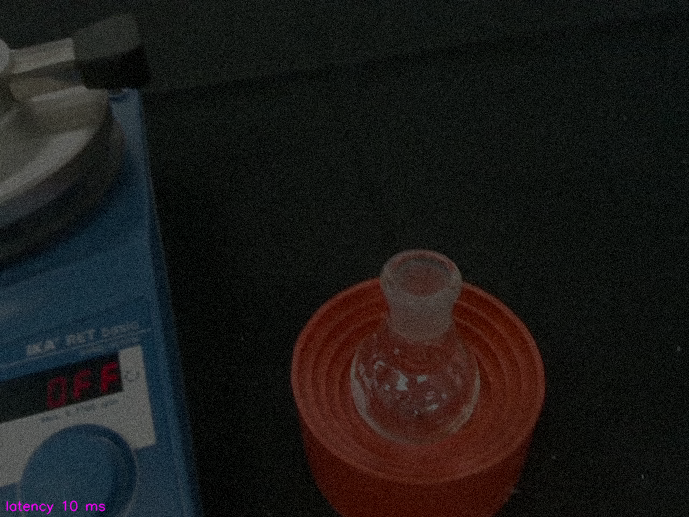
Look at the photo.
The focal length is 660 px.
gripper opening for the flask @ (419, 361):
4.0 cm
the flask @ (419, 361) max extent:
7.1 cm
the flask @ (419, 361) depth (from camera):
23.0 cm
